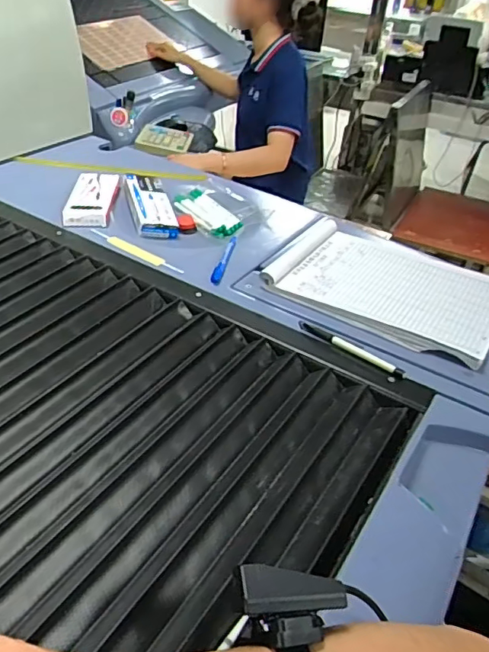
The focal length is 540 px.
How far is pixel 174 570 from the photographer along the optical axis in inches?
17.91

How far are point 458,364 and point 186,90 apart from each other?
1.80 meters

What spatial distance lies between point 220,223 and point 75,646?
0.72 m

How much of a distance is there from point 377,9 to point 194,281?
2.24 meters

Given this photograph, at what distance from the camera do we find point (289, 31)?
1713mm

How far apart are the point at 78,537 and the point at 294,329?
0.38 m

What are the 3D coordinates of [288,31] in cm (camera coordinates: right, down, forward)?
(13.5, -91.9, 171.5)

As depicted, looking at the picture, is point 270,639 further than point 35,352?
No

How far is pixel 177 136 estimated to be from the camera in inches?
70.54

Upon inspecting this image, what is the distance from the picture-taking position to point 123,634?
1.363 ft

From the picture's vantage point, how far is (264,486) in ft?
1.75

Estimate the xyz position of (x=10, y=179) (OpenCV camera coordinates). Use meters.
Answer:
(-0.443, -0.276, 1.006)

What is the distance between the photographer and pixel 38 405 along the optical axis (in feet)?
1.91

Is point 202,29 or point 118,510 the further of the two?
point 202,29

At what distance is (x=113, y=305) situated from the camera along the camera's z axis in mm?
747

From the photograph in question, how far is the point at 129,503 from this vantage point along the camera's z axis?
0.50 m

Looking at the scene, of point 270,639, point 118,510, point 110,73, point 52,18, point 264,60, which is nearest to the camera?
point 270,639

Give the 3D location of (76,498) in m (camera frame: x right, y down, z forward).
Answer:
(-0.156, 0.160, 0.495)

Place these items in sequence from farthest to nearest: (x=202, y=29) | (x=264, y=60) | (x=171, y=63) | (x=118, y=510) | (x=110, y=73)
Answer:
(x=202, y=29) → (x=171, y=63) → (x=110, y=73) → (x=264, y=60) → (x=118, y=510)

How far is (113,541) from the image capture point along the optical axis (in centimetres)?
47.3

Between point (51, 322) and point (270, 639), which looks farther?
point (51, 322)

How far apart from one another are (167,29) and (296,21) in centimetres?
112.4

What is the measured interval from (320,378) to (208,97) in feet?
6.12
